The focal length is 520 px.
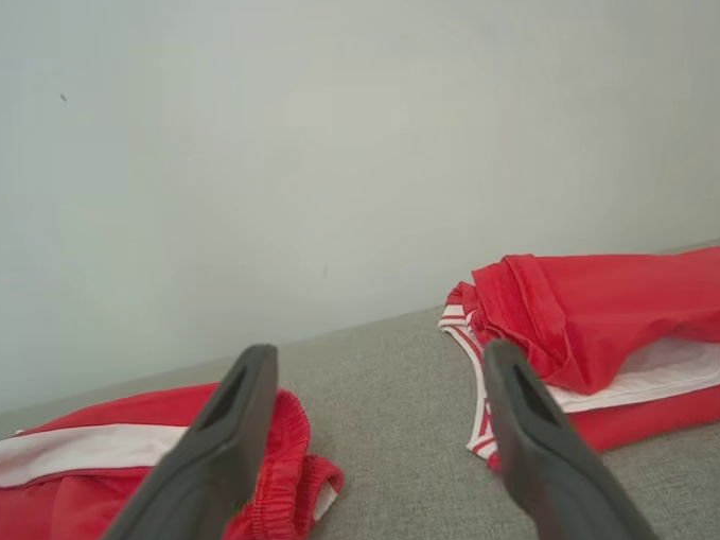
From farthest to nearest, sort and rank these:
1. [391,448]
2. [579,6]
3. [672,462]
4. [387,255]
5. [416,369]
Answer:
1. [387,255]
2. [579,6]
3. [416,369]
4. [391,448]
5. [672,462]

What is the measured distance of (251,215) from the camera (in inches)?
20.70

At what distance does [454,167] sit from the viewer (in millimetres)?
497

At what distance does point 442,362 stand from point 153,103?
356mm

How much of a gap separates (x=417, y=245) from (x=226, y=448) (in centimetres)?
45.6

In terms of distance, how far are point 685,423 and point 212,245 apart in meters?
0.442

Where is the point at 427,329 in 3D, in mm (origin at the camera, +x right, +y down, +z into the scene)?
(49, 43, 373)

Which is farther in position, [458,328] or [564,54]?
[564,54]

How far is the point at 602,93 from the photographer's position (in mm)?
465

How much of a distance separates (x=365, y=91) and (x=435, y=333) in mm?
237

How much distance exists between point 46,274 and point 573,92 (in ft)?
1.796

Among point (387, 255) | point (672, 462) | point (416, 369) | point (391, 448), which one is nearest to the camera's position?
point (672, 462)

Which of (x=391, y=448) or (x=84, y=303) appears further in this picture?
(x=84, y=303)

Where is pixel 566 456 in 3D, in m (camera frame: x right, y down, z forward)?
(0.030, 0.028, 0.074)

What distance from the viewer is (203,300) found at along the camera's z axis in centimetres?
56.4

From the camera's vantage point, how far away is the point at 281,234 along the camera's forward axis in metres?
0.531

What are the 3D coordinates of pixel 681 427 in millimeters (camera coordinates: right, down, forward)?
(147, 72, 225)

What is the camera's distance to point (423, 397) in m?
0.297

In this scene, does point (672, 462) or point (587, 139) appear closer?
point (672, 462)

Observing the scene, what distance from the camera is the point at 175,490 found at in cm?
7.4

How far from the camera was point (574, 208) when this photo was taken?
1.657 ft

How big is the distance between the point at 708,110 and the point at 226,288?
0.495 metres

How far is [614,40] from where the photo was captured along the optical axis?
448mm
